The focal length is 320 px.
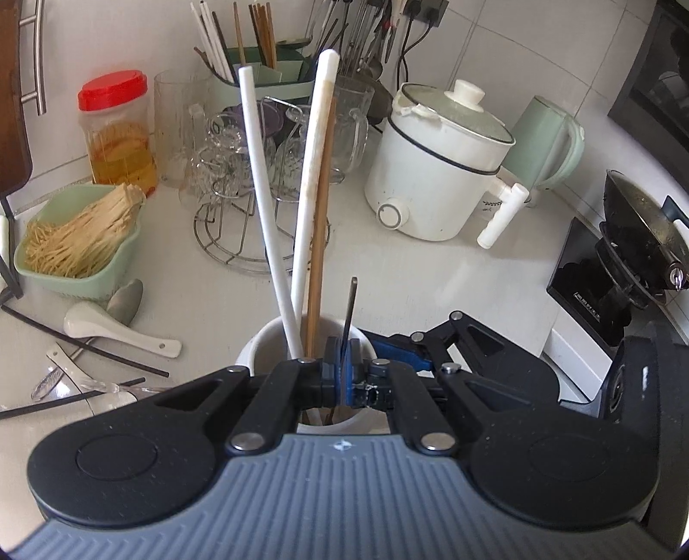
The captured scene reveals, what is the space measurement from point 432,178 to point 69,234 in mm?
409

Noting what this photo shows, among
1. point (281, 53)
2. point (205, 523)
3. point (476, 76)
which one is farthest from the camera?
point (476, 76)

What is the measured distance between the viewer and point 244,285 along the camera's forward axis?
0.327 m

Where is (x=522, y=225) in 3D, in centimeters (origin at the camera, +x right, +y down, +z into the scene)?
(36.9, -9.1, 58.8)

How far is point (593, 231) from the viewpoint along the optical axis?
2.368 feet

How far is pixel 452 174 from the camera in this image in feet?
1.194

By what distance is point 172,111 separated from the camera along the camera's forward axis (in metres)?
0.324

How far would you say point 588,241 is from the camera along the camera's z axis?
0.637m

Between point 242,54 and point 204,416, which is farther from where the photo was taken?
point 242,54

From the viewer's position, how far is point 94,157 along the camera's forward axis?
0.288 m

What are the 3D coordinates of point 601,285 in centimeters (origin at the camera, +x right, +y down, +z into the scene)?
(53.3, 3.2, 50.8)

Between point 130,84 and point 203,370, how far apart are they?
320 mm

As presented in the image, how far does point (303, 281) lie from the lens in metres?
0.157

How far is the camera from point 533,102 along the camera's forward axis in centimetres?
54.8

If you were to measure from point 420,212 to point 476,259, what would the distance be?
0.125m

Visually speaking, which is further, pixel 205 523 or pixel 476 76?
pixel 476 76

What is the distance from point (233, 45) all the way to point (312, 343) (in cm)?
46.2

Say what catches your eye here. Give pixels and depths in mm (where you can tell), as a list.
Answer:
- thin dark chopstick (350, 315)
- brown wooden chopstick (321, 224)
- white ceramic soup spoon (116, 334): 238 mm
